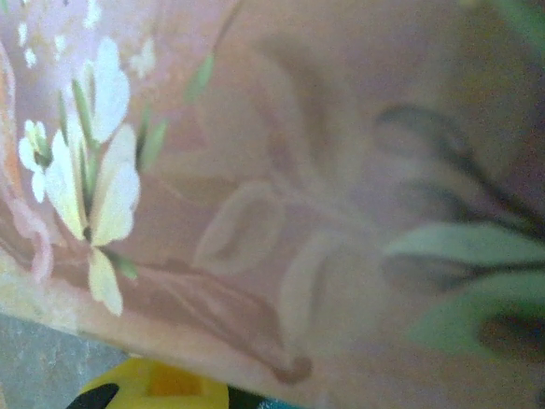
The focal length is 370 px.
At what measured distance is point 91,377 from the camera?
0.262 m

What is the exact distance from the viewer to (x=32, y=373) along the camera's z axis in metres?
0.350

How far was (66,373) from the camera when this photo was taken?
0.963ft

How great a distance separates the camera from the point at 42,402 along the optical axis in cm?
34.2

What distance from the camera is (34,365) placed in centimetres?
34.2

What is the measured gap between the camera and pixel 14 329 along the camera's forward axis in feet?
1.195

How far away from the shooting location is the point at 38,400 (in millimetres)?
349

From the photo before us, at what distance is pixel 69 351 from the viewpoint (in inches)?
11.14
